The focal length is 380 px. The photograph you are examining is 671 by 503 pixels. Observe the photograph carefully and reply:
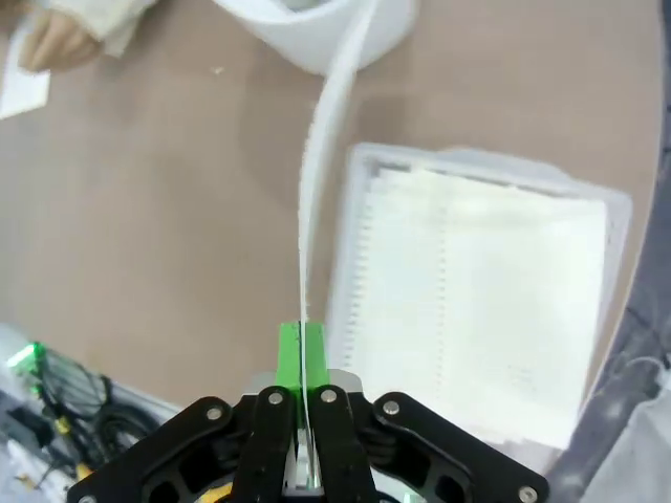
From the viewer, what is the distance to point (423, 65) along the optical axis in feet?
0.951

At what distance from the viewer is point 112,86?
1.133ft

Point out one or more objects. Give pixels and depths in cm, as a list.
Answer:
- white basket [613, 215]: 26.1 cm

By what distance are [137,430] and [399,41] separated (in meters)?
0.763

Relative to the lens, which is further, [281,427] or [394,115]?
[394,115]

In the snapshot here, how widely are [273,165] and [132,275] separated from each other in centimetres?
20.9

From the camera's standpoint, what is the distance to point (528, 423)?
31.4 cm

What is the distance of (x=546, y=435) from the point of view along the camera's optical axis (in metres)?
0.307

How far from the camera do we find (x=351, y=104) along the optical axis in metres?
0.308

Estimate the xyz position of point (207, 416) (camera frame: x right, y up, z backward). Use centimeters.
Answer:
(-3.5, -4.3, -9.5)

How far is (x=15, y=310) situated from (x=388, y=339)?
23.15 inches

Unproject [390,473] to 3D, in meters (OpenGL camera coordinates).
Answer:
(0.017, -0.064, -0.101)

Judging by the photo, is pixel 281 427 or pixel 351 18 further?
pixel 351 18

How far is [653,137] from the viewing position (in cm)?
25.7

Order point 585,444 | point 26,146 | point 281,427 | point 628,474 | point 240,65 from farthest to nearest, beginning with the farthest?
point 585,444 → point 628,474 → point 26,146 → point 240,65 → point 281,427

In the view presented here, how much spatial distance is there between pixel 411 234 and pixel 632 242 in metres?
0.225

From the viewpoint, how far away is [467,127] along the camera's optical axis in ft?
0.968

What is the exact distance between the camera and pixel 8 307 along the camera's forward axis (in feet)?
1.526
